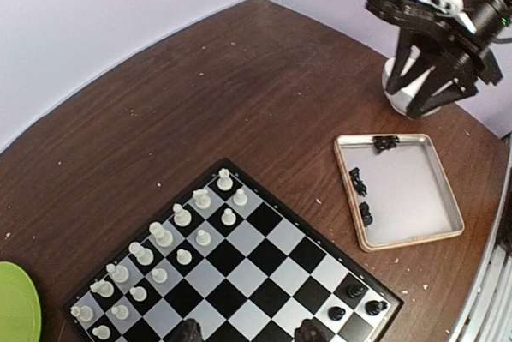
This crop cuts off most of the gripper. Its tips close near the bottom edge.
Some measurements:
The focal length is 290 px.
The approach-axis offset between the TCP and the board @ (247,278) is 16.2 centimeters.
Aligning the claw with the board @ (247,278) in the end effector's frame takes 0.2 centimeters left and 12.4 centimeters down.
